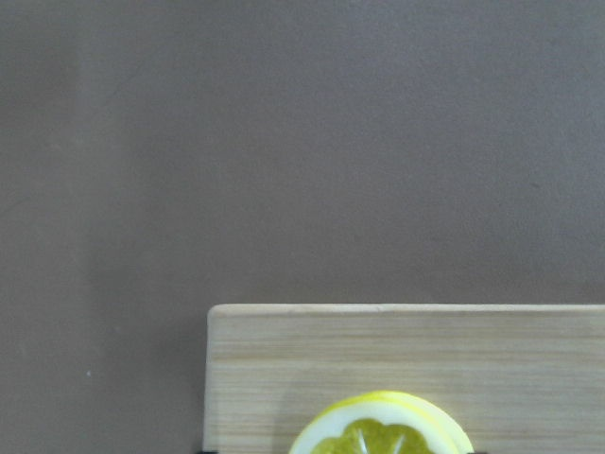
Pixel <169, 96> has a depth from the camera of 201 mm.
In this image, the depth of pixel <230, 82> is roughly 200 mm.
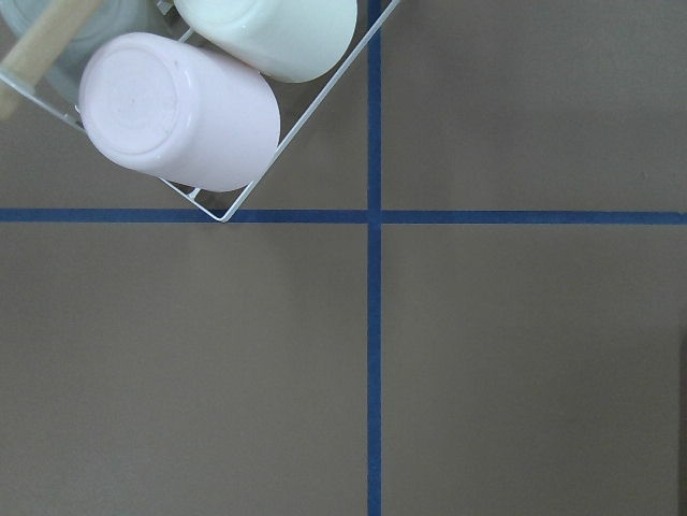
Pixel <110, 34> has a depth from the camera of 219 mm.
In this image, the depth of pixel <308, 88> is roughly 371 mm.
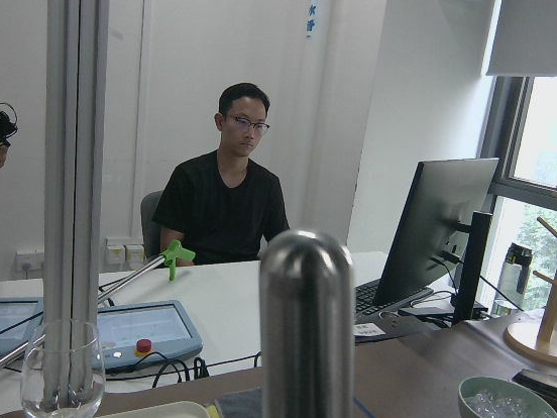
Pixel <390, 105> has a depth from the camera of 2428 mm.
In this image, the depth of pixel <81, 21> is roughly 508 mm.
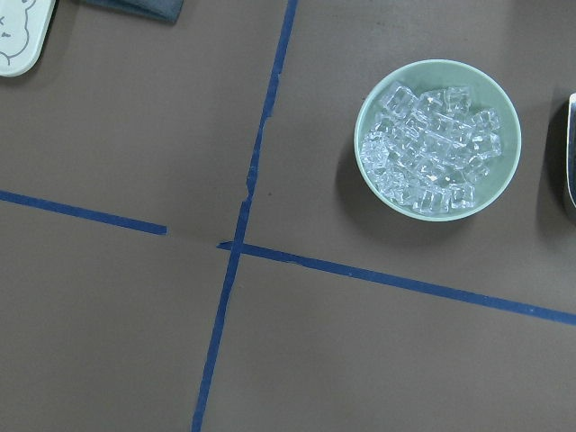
Pixel <271, 232> has a depth from the camera of 406 mm.
In this image, the depth of pixel <389, 304> is roughly 395 mm.
